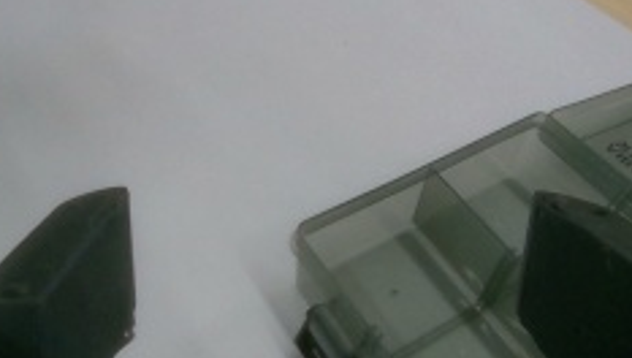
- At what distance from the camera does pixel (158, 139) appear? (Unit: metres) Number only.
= 0.296
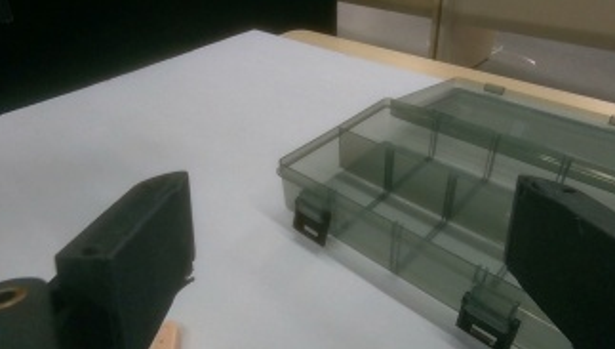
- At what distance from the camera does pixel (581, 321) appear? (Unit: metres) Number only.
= 0.073
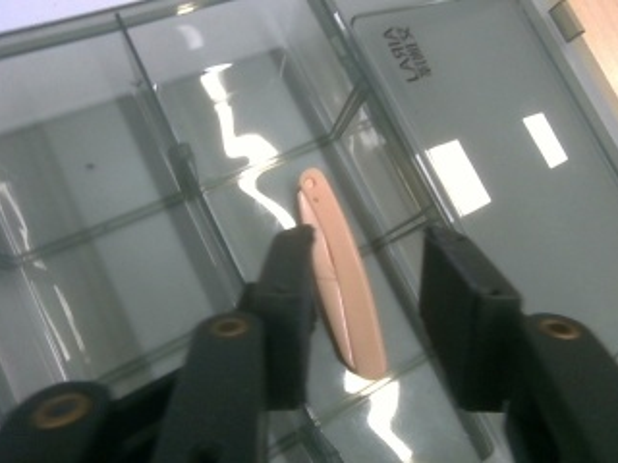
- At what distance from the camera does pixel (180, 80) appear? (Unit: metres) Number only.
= 0.167
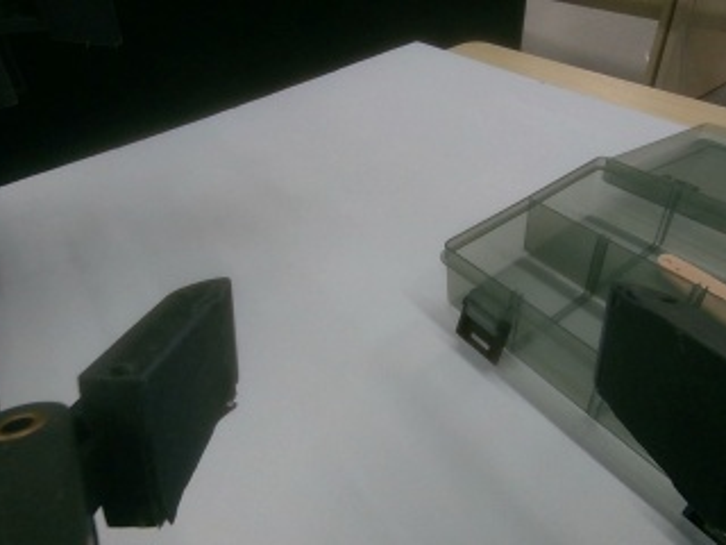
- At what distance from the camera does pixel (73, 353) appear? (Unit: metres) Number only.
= 0.282
